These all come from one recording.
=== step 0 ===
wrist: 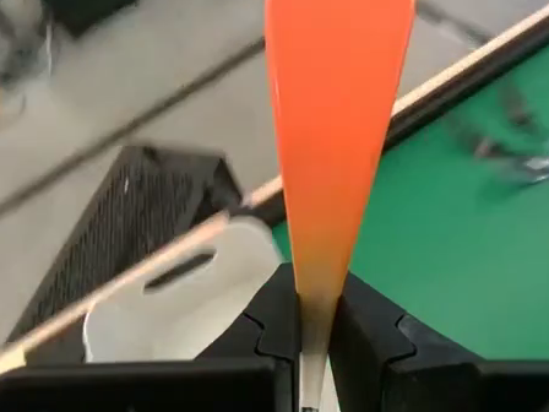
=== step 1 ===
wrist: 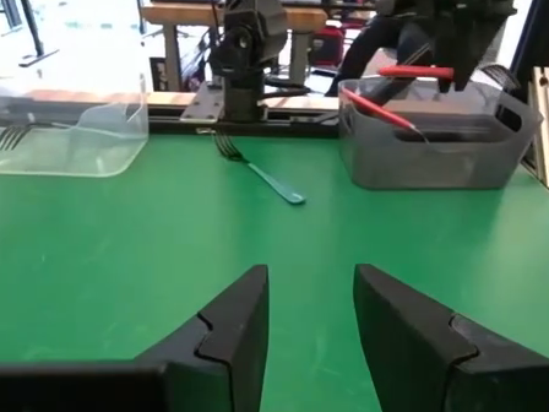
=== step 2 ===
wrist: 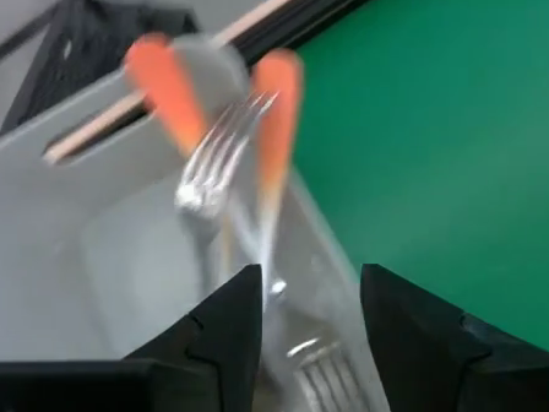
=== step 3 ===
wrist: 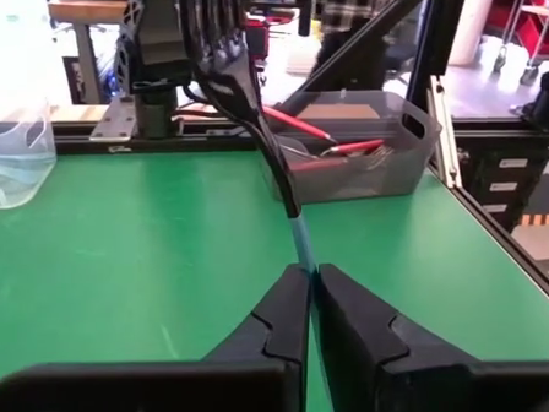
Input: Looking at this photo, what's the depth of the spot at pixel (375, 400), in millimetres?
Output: Estimated at 60 mm.
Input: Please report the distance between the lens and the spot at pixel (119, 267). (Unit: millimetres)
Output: The spot at pixel (119, 267) sits about 344 mm away.
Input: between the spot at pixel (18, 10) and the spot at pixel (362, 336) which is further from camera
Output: The spot at pixel (18, 10) is the farther one.
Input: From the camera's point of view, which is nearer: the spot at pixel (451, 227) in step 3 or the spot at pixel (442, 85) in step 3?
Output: The spot at pixel (451, 227) in step 3, by the look of it.
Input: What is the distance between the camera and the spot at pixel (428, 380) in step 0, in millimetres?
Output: About 45 mm from the camera.
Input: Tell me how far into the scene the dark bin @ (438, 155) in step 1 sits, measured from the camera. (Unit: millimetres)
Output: Around 408 mm.
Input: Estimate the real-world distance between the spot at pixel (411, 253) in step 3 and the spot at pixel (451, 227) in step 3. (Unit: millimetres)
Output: Around 73 mm.
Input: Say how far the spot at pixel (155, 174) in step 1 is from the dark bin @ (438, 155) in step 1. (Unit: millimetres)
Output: Somewhere around 307 mm.
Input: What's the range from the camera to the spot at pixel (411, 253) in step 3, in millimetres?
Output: It's about 383 mm away.
